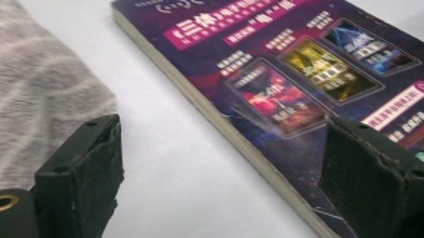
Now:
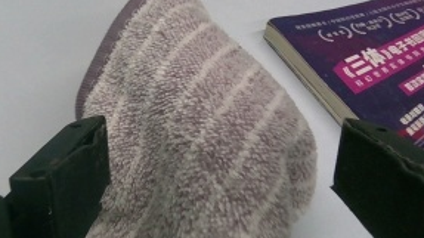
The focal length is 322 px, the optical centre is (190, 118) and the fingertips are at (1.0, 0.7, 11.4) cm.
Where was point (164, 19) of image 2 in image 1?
out of view
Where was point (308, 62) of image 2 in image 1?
[140, 31]
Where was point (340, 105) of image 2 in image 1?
[163, 60]
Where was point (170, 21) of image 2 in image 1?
out of view
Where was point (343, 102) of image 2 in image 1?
[165, 57]
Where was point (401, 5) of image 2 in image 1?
out of view
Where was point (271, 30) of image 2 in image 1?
[114, 11]
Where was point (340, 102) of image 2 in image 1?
[163, 58]
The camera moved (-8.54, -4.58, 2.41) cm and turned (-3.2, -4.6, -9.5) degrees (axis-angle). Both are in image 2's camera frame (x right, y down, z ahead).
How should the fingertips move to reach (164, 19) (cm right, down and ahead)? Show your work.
Same point in image 1: out of view, so can't triangulate
Depth ≈ 12.6 cm
Right of the camera = (x - centre x) × depth / focal length = (164 - 190) × 12.6 / 322 = -1.0 cm
Down from the camera = (y - centre y) × depth / focal length = (19 - 118) × 12.6 / 322 = -3.9 cm
Offset = (right, down, depth) - fingertips = (-1.0, -3.9, 12.6) - (1.0, 0.7, 11.4) = (-2.0, -4.6, 1.2) cm
If I closed now, would that point be between the fingertips? no
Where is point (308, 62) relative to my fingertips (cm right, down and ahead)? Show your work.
Same point in image 1: (140, 31)
Lens distortion: small
Without the rotation = (140, 31) rotated by (3.2, 4.6, 9.5) degrees = (182, 7)
Disparity in x = 182 - 308 = -126 px
Pixels from centre = 182 - 190 = -8 px
Depth = (focal length × move right - pixels from centre × move ahead) / disparity = (322 × (-8.54) - (-8) × 2.41) / (-126) = (-2749.88 - (-19.28)) / (-126) = -2730.6 / (-126) = 21.7 cm
Right of the camera = (x - centre x) × depth / focal length = (308 - 190) × 21.7 / 322 = 8.0 cm
Down from the camera = (y - centre y) × depth / focal length = (62 - 118) × 21.7 / 322 = -3.8 cm
Offset = (right, down, depth) - fingertips = (8.0, -3.8, 21.7) - (1.0, 0.7, 11.4) = (7.0, -4.5, 10.3) cm
If I closed now, would that point be between the fingertips? no
